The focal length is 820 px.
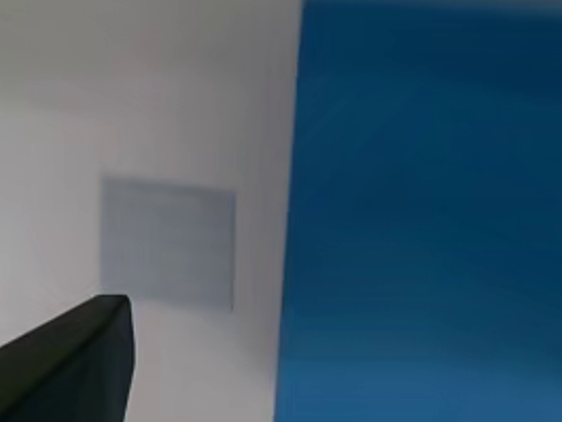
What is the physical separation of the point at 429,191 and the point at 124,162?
66 mm

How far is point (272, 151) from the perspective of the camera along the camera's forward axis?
14.5 centimetres

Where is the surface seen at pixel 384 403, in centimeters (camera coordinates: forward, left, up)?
(11.4, -1.4, -2.6)

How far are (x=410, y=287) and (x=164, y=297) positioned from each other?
0.06m

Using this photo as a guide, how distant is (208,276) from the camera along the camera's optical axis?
15.4 cm

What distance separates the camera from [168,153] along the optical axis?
0.485 ft

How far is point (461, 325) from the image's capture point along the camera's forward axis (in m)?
0.11

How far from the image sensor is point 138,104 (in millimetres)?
146

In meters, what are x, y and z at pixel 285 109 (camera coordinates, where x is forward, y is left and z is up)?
(0.142, -0.001, 0.018)

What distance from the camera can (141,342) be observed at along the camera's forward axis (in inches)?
6.37

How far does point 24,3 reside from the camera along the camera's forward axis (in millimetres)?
143

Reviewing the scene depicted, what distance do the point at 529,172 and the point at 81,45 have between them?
8.2cm

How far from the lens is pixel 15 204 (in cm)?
15.5

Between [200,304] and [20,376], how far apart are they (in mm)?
77

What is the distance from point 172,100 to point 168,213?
0.02m

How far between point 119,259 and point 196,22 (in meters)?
0.05

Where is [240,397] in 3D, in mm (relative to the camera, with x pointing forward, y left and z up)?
(162, 8, -36)

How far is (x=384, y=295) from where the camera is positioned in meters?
0.11
